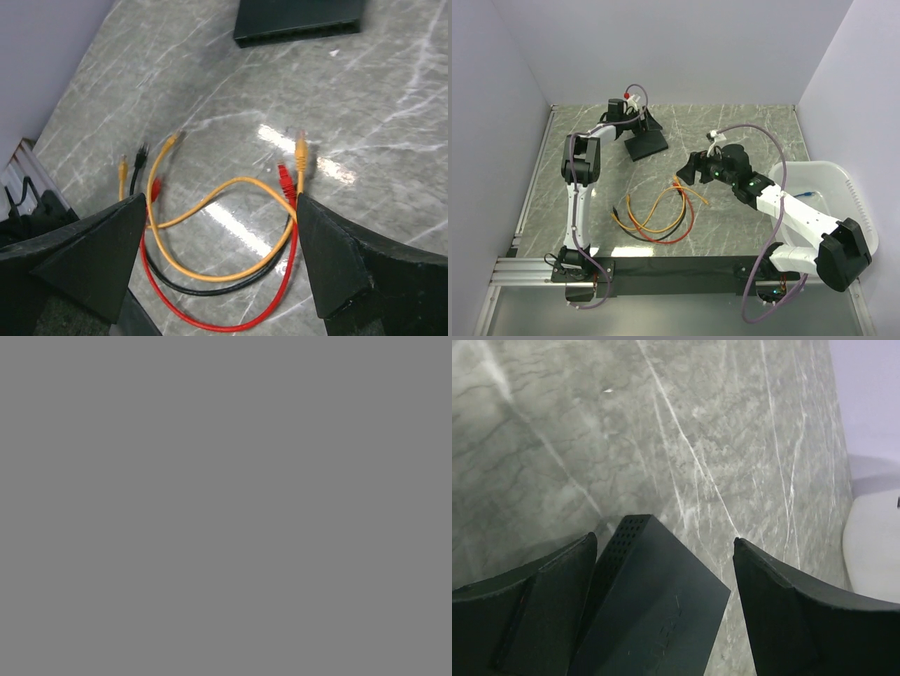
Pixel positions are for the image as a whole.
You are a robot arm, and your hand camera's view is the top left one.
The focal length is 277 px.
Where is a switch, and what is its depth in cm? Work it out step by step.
Position in the image: (298, 17)
Edge pixels: (235, 24), (361, 24)
Apparent span = 361 - 235 = 126 px
Real span ≈ 15.9 cm
Distance from the camera = focal length × real span / apparent span = 277 × 15.9 / 126 = 35.0 cm
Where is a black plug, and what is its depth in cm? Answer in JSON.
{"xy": [142, 155], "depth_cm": 43.1}
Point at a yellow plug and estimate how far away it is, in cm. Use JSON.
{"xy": [301, 150], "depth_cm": 28.8}
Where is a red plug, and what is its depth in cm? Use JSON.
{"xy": [285, 183], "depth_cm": 28.9}
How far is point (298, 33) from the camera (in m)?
0.34
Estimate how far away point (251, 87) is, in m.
0.37
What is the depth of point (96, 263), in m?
0.10
